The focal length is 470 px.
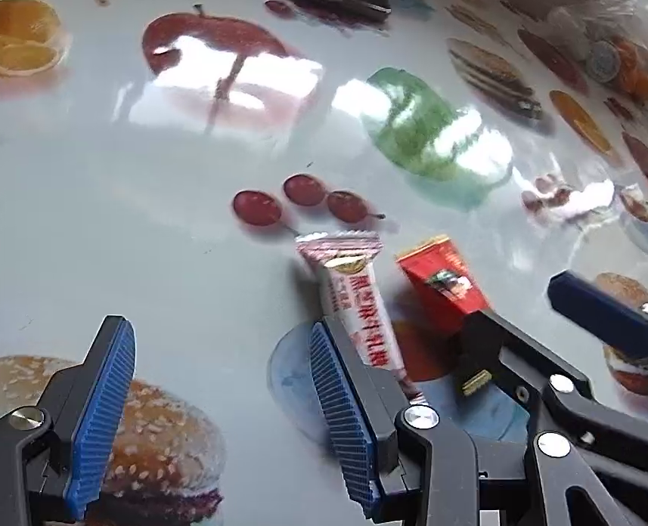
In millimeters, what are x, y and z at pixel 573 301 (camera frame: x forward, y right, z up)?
(179, 108, -19)

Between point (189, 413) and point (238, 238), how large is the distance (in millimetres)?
70

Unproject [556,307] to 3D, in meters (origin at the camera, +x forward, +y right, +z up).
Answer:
(0.187, 0.104, -0.022)

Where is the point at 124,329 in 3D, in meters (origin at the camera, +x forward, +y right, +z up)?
(0.105, -0.048, -0.017)

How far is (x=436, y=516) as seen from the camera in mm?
61

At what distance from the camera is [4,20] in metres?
0.186

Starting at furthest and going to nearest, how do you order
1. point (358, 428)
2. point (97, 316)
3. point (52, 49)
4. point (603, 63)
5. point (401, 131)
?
point (603, 63) → point (401, 131) → point (52, 49) → point (97, 316) → point (358, 428)

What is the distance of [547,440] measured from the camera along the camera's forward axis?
0.080m

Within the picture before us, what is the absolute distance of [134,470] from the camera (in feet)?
0.407

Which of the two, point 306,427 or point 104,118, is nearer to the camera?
point 306,427

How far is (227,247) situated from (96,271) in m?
0.050

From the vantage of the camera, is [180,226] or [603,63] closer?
[180,226]

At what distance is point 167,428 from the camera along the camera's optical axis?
135mm

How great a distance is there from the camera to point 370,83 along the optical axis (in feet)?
0.866

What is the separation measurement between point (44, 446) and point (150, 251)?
10.3 centimetres

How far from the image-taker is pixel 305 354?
166mm

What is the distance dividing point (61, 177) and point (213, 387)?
101 millimetres

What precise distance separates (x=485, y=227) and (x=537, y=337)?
6.3cm

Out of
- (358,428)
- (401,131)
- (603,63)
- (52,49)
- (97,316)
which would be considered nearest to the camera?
(358,428)

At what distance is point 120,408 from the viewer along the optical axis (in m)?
0.094

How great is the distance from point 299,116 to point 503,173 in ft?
0.434

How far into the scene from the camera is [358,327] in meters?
0.158

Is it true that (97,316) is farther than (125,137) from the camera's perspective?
No
